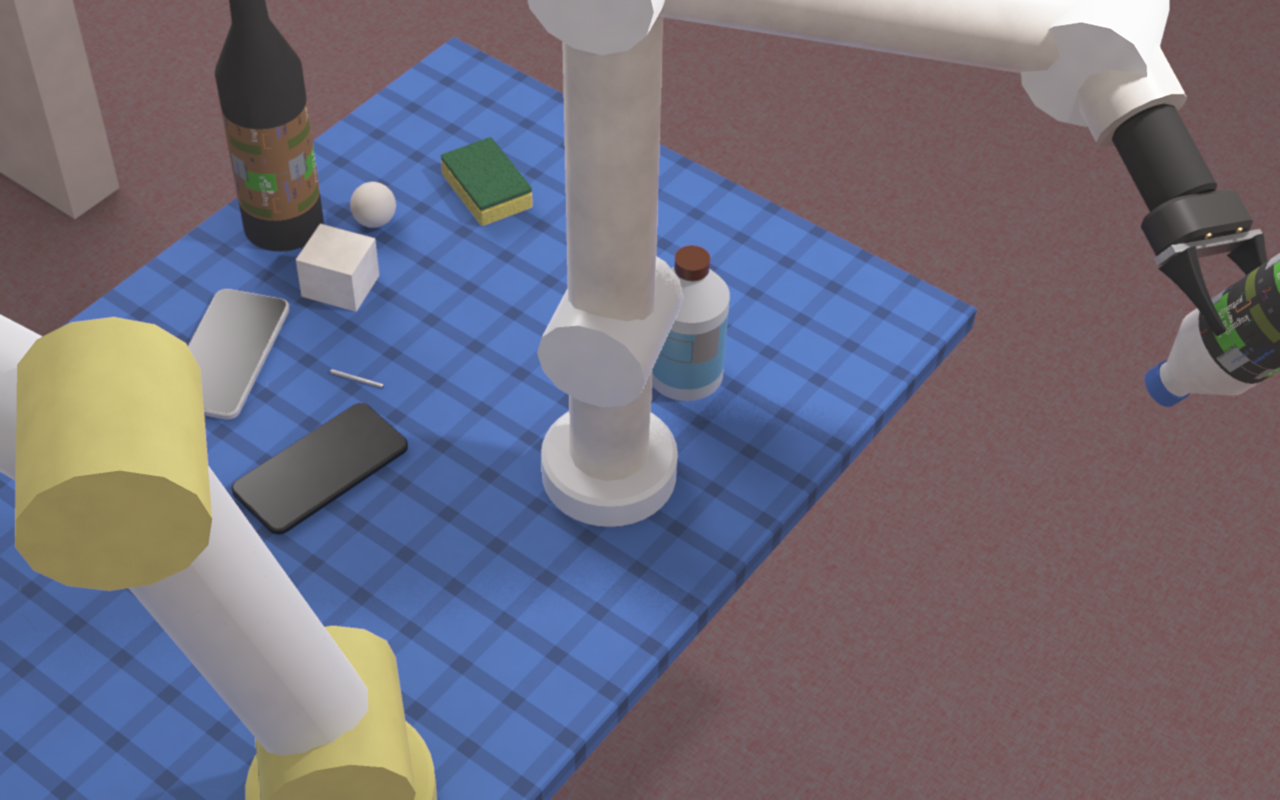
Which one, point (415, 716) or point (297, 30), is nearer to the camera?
point (415, 716)

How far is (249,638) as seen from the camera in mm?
1145

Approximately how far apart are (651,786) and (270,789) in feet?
3.484

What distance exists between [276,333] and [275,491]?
0.185 m

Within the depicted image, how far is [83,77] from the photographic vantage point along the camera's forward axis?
2748 millimetres

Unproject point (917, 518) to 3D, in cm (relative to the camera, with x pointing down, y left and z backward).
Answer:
(16.0, -37.5, -253.9)

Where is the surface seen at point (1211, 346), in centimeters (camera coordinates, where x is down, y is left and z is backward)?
(-3.5, -37.5, -123.4)

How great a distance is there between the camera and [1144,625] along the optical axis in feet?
7.981

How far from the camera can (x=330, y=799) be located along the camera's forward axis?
1269 millimetres

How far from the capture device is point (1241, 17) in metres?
3.285

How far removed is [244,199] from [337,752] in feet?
2.163

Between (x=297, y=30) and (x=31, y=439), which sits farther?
(x=297, y=30)

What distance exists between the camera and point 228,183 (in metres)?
2.945

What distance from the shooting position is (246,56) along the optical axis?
1610 mm

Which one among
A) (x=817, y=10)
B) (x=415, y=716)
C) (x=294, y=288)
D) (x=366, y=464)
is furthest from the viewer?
(x=294, y=288)

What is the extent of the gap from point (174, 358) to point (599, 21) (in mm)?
342

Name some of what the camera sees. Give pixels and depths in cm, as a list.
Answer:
- phone (234, 347): 167.3 cm
- sponge (486, 181): 179.7 cm

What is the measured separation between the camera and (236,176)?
1.715m
